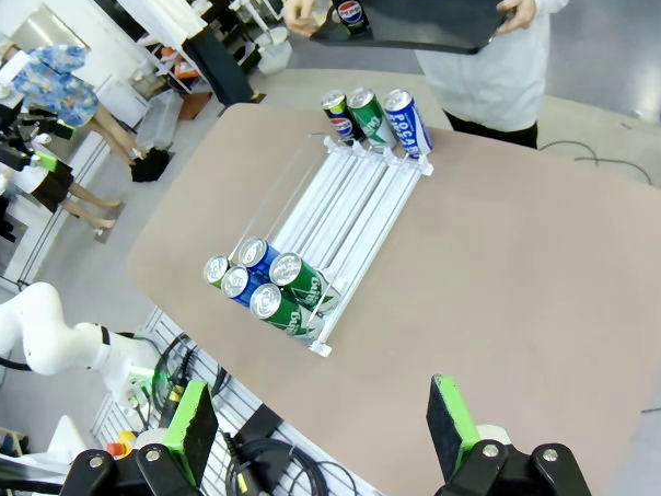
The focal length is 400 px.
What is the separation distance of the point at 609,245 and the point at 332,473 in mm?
616

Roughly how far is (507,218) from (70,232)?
4.17 m

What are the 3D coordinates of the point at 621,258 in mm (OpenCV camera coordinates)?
(421, 12, 471)

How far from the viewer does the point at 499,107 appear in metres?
0.83

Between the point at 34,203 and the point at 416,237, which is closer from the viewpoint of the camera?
the point at 416,237

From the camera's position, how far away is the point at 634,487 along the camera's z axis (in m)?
0.75

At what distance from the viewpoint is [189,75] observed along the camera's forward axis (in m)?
3.10

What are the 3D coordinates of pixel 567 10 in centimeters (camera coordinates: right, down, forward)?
(147.6, -150.2, 186.6)

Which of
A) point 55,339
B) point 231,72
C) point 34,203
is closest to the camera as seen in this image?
point 55,339

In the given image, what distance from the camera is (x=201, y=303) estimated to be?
81.2 centimetres

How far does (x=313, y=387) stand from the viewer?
61.0cm

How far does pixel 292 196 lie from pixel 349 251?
0.683 ft

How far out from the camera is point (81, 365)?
2.600 feet

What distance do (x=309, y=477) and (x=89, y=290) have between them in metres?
2.86

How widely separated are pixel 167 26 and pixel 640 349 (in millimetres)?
2556

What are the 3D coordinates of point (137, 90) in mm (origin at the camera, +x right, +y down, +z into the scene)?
(-1950, -1612, 3511)

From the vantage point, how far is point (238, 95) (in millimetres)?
2571

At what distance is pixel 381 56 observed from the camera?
2369 mm

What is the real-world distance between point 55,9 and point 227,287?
4234 mm

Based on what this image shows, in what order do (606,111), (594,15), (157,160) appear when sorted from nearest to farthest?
1. (606,111)
2. (594,15)
3. (157,160)

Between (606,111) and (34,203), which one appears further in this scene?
(34,203)

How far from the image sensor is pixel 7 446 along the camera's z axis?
2.19 metres
